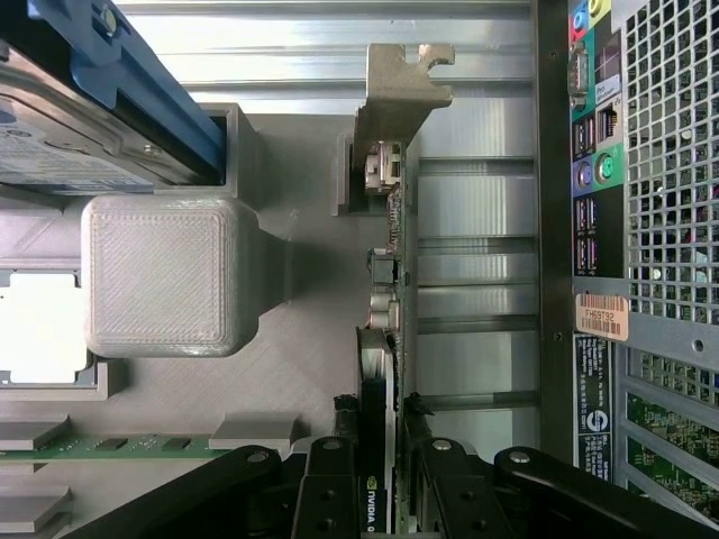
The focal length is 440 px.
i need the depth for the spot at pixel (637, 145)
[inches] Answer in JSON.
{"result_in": 6.4}
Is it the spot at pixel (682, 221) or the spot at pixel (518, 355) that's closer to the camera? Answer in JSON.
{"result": "spot at pixel (682, 221)"}
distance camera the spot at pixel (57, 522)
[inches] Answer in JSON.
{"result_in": 8.1}
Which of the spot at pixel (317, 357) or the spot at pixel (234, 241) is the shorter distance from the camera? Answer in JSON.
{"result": "spot at pixel (234, 241)"}
